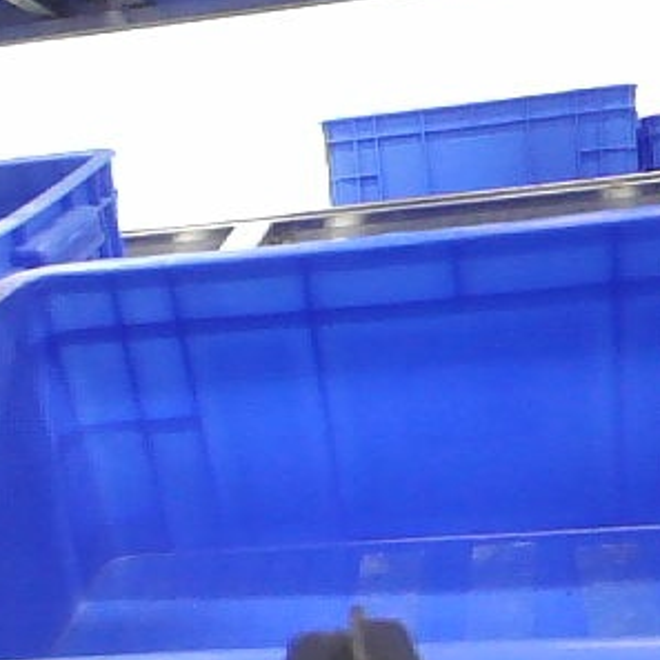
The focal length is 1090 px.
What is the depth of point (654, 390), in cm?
50.6
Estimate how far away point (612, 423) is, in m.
0.52
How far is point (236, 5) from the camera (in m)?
2.13
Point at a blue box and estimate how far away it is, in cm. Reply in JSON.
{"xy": [574, 134], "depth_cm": 148.1}
